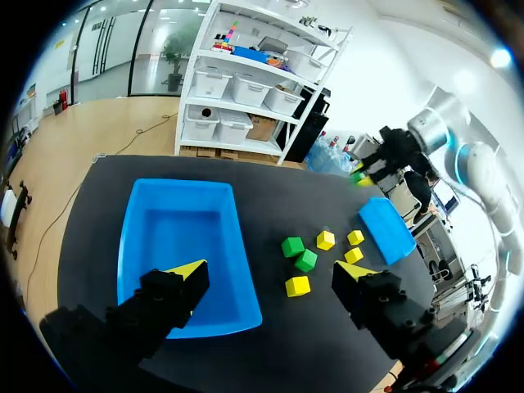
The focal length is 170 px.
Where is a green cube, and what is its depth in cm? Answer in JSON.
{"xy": [291, 246], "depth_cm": 31.2}
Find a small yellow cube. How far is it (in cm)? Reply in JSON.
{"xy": [354, 255], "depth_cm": 35.9}
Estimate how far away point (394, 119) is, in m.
2.370
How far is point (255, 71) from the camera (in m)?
1.393
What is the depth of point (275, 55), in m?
1.117
